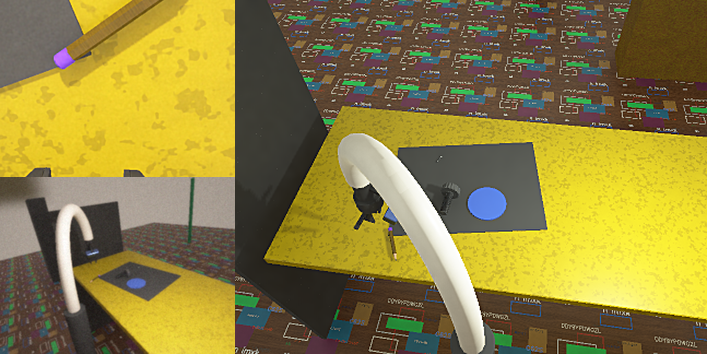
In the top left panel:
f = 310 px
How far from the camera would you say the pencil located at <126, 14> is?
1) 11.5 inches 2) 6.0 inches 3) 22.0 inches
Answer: 2)
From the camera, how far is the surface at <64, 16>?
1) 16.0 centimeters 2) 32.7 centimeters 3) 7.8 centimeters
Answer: 1)
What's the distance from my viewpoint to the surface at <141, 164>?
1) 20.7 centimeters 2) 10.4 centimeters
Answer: 1)
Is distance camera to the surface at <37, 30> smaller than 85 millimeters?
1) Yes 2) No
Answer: 2)
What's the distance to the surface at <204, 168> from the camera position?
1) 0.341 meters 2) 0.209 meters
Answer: 2)
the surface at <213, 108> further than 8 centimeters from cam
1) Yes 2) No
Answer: 1)
